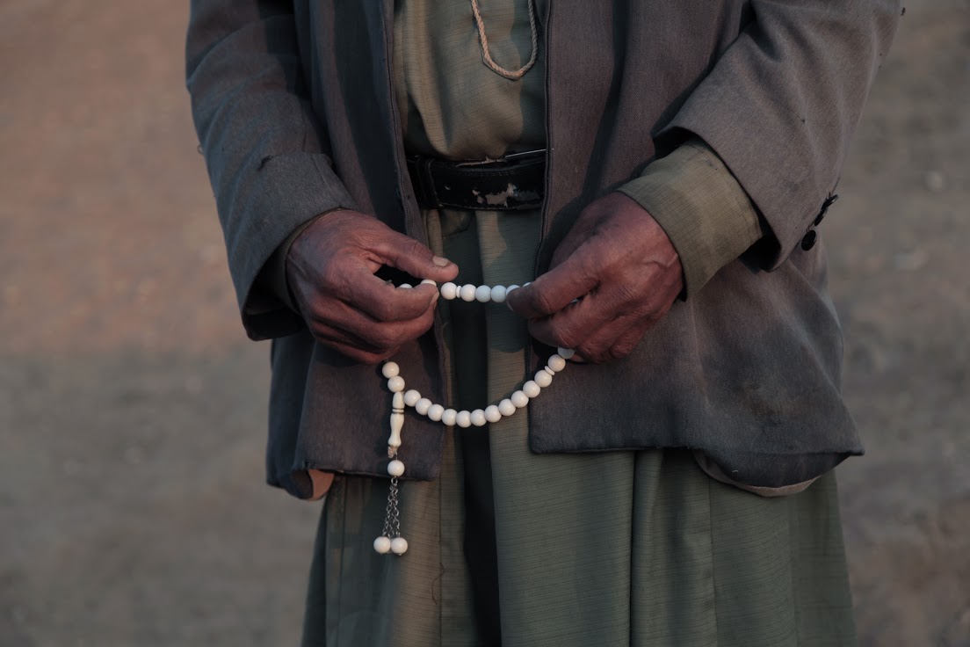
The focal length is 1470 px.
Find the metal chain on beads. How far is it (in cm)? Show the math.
Position in the image: (392, 513)
Opposite edges: (391, 542), (393, 476)
Span in pixels = √((393 − 391)² + (542 − 476)²) = 66 px
True span ≈ 5.1 cm
Distance from the camera = focal length × true span ÷ span in pixels = 1470 × 5.1 ÷ 66 = 113.6 cm
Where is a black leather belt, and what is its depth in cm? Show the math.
Position in the image: (481, 181)
Opposite edges: (411, 183), (544, 181)
Span in pixels = √((544 − 411)² + (183 − 181)²) = 133 px
True span ≈ 10.0 cm
Distance from the camera = focal length × true span ÷ span in pixels = 1470 × 10.0 ÷ 133 = 110.5 cm
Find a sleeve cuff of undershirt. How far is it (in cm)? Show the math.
Position in the image: (698, 209)
Opposite edges: (669, 156), (727, 262)
Span in pixels = √((727 − 669)² + (262 − 156)²) = 121 px
True span ≈ 8.4 cm
Distance from the camera = focal length × true span ÷ span in pixels = 1470 × 8.4 ÷ 121 = 102.0 cm
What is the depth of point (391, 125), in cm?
109.3
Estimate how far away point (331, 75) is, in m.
1.144
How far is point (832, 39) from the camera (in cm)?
106.3
